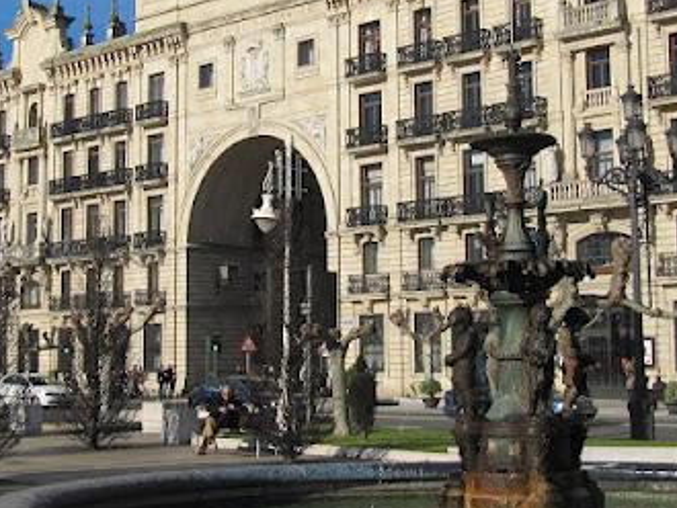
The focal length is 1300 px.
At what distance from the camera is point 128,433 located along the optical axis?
109 ft

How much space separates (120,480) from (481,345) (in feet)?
12.2

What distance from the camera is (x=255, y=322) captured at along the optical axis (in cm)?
6372

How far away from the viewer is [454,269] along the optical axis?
11163mm

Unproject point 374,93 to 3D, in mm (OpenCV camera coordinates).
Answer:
(1509, -6774, 54573)

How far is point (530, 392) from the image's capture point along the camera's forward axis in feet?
33.6

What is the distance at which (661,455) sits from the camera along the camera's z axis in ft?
66.5

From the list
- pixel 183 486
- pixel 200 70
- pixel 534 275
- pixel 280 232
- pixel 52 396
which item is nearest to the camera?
pixel 534 275

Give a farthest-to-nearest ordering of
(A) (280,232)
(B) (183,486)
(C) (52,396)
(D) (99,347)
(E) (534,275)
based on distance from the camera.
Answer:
(C) (52,396) > (A) (280,232) > (D) (99,347) > (B) (183,486) > (E) (534,275)

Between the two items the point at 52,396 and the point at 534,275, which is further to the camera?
the point at 52,396

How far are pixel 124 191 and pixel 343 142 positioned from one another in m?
14.9

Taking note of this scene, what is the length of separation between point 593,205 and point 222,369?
2317 cm

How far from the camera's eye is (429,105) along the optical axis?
52.8 meters

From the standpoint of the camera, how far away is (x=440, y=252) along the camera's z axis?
51415 mm

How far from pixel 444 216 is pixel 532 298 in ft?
133

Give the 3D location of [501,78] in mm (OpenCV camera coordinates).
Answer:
(6270, -6744, 49903)

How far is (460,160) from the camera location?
51377 mm

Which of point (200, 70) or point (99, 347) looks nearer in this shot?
point (99, 347)

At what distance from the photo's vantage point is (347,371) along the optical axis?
96.4 feet

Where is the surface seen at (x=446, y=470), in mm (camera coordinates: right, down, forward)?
(1213, 2436, 14841)

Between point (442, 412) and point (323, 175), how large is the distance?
596 inches

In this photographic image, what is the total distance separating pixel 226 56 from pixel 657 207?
23243mm
